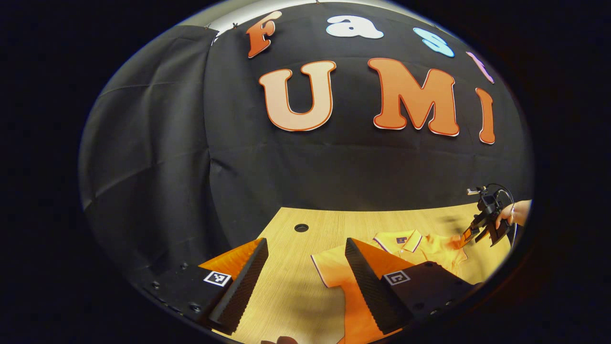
The depth of the spot at pixel 196,247 is 520 mm.
From the viewpoint of this photo, the spot at pixel 211,76 is 511 mm away.
Between the spot at pixel 336,96 and the spot at pixel 316,157, the one that lies farther from the camera is the spot at pixel 316,157.
Out of the spot at pixel 214,212 and the spot at pixel 304,89, closest to the camera is the spot at pixel 304,89.
